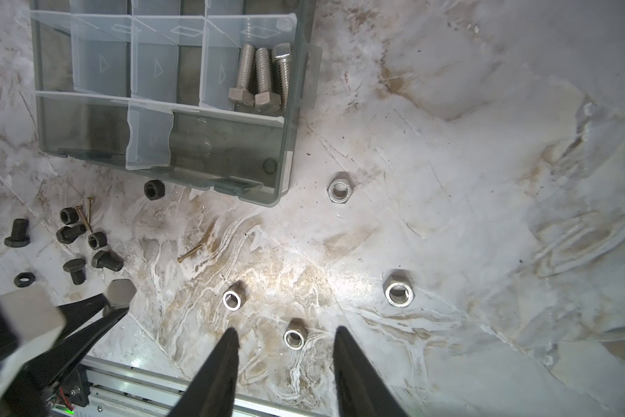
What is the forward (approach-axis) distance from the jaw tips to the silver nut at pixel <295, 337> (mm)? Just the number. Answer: 111
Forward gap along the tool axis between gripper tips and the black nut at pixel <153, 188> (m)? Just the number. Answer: 0.21
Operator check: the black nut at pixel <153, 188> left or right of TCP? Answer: left
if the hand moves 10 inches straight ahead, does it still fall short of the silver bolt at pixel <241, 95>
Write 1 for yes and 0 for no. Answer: 0
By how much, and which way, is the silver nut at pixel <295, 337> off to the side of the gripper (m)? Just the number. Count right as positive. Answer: 0.01
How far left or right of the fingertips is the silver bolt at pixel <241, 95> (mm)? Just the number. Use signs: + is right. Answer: -39
